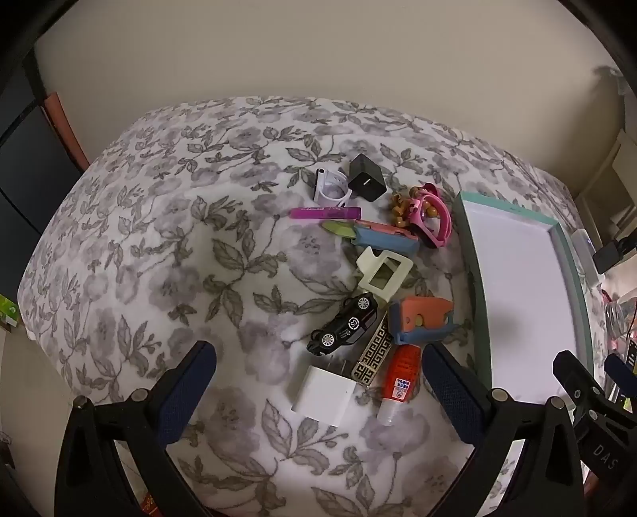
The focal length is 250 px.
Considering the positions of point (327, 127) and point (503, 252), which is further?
point (327, 127)

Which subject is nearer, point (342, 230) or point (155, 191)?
point (342, 230)

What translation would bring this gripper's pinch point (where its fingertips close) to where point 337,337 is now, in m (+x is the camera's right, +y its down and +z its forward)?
(0.017, 0.017, 0.063)

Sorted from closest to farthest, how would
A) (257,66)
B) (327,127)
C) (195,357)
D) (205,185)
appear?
(195,357), (205,185), (327,127), (257,66)

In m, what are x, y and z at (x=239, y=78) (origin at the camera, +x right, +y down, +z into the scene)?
(-0.195, -0.484, 0.443)

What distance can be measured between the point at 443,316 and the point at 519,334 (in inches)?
4.99

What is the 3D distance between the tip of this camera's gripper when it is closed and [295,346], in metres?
0.10

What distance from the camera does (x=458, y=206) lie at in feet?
0.88

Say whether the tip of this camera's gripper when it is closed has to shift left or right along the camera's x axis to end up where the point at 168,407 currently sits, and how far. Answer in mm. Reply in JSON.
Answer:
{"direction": "left", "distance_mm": 51}

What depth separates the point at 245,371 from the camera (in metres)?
0.21

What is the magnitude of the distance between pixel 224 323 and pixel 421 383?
0.660 feet

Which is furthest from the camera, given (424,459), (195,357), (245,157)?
(245,157)

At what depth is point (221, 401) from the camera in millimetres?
194

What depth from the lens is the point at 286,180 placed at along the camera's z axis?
317 mm

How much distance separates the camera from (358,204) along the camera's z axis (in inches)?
11.63

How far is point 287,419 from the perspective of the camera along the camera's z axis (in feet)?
0.62

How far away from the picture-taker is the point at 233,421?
0.18 meters

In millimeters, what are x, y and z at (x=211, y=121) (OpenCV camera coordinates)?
(-231, -332, 422)

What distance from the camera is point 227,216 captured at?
0.29 meters

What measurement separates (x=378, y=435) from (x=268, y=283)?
184mm

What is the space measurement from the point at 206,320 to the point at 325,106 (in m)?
0.46

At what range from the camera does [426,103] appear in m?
0.39

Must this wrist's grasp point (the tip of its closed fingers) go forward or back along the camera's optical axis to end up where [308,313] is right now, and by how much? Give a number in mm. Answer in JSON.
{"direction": "forward", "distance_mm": 104}

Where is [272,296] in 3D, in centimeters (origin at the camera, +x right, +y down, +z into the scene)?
(-4.6, 2.4, 24.2)

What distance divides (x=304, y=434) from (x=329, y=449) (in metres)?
0.03

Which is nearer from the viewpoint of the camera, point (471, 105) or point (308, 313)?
point (308, 313)

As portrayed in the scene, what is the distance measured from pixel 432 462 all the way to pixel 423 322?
14.2 centimetres
